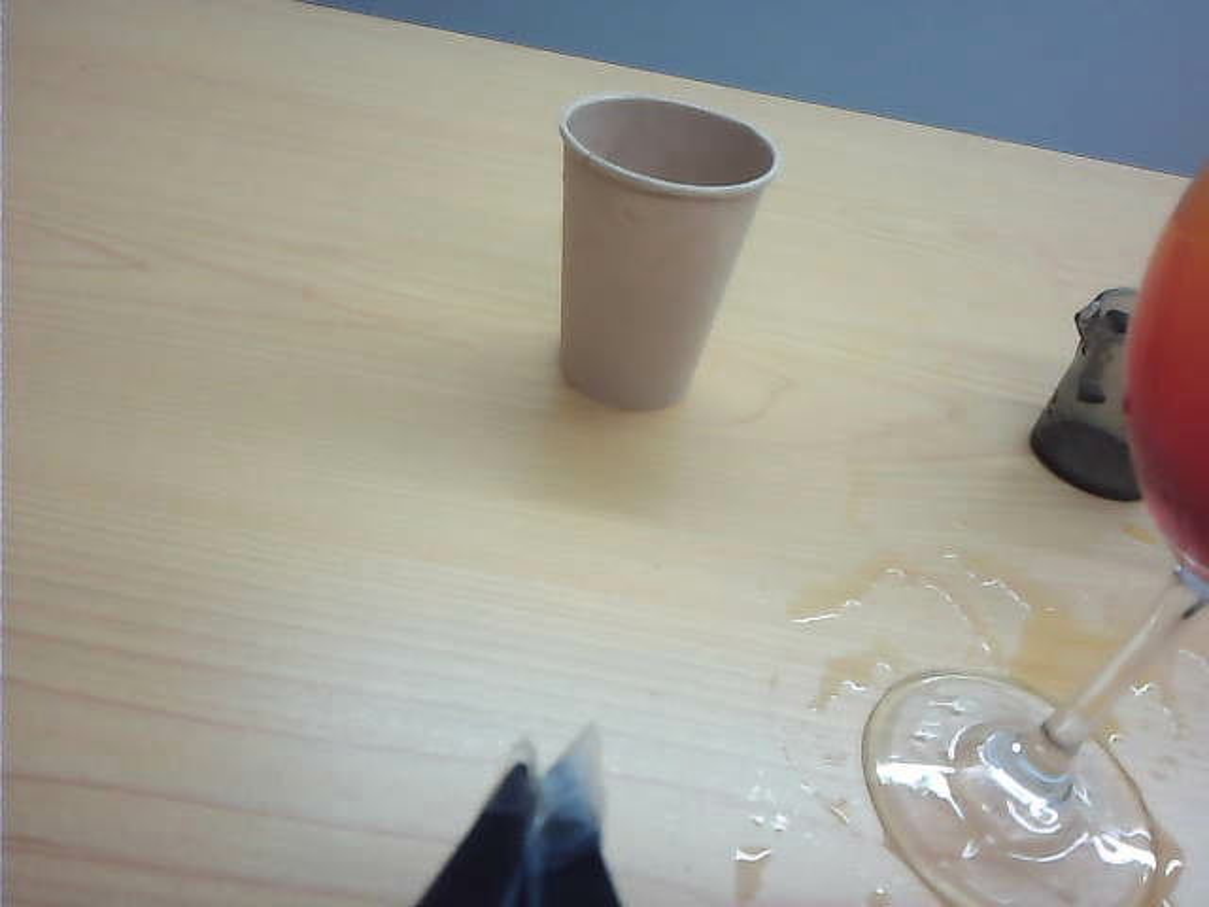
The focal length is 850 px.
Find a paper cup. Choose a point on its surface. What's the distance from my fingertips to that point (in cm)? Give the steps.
Where the fingertips would meet: at (536, 799), depth ≈ 9.5 cm
Paper cup: at (635, 307), depth ≈ 29.1 cm
Forward = object depth - fingertip depth = 29.1 - 9.5 = 19.6 cm
Right of the fingertips ≈ 1.4 cm
Down from the fingertips ≈ -8.9 cm
Straight-line distance = √(forward² + right² + down²) = √(19.6² + 1.4² + (-8.9)²) = 21.6 cm
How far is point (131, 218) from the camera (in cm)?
37.3
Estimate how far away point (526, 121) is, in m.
0.527
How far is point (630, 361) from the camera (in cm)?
30.9
